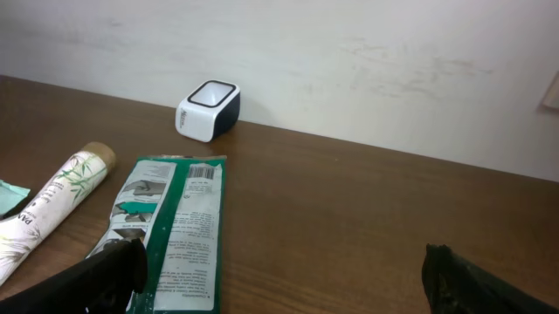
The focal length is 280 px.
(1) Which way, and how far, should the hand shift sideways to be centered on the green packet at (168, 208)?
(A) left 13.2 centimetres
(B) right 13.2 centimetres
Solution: A
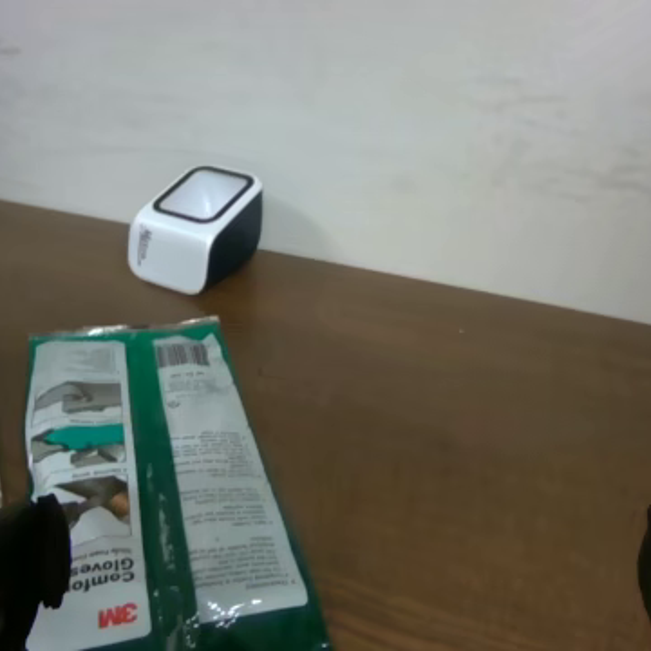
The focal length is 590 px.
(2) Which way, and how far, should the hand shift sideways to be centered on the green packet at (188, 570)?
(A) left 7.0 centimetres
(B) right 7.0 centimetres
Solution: A
